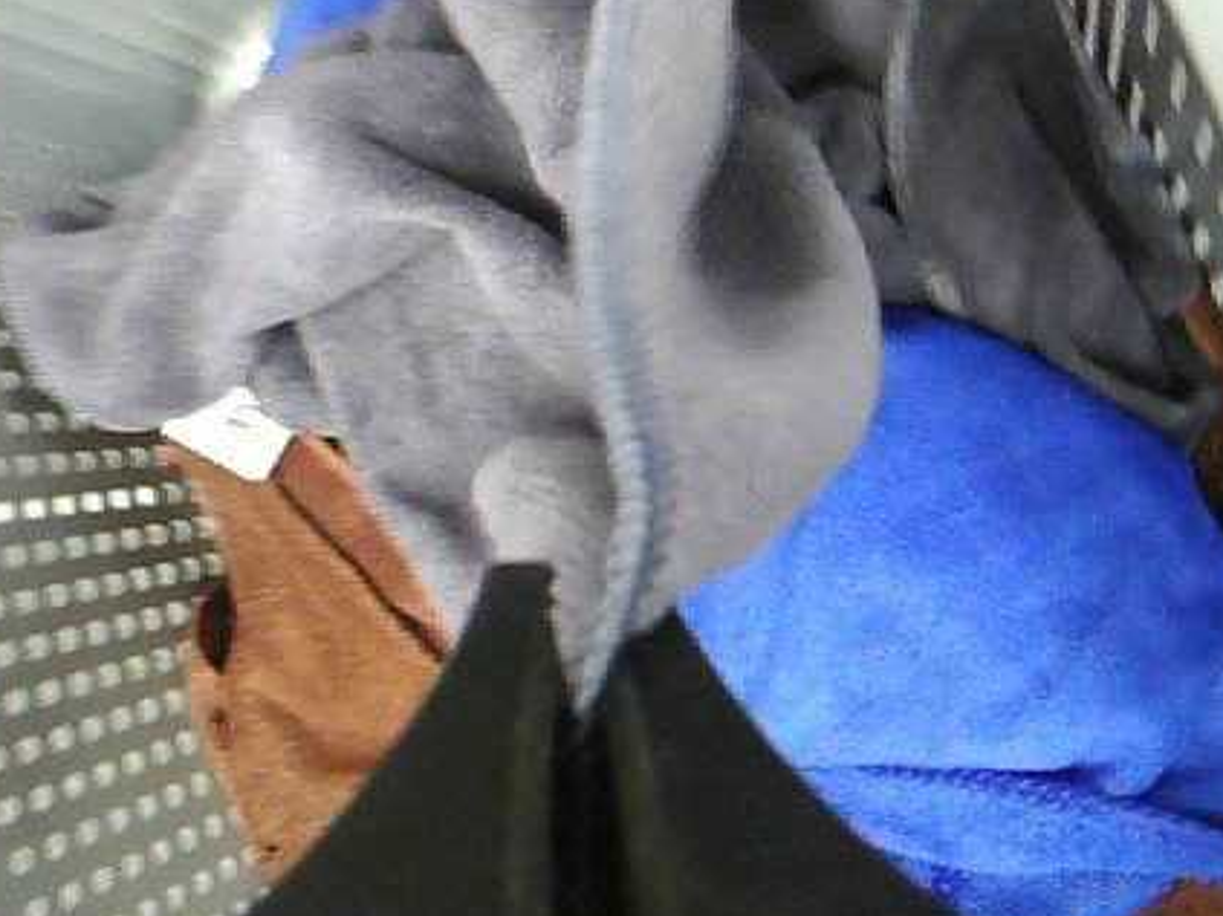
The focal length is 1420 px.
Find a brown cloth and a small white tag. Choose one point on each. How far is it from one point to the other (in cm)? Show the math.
Brown cloth: pixel (319, 642), depth ≈ 34.6 cm
Small white tag: pixel (229, 431), depth ≈ 33.7 cm
Difference in the image plane ≈ 5.6 cm
Depth difference = 34.6 − 33.7 = 0.9 cm
Distance = √(difference in the image plane² + depth difference²) = √(5.6² + 0.9²) = 5.7 cm
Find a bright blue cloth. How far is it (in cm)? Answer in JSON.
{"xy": [1007, 642], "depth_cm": 28.9}
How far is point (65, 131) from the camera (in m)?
0.390
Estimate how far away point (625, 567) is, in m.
0.110
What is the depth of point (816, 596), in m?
0.306
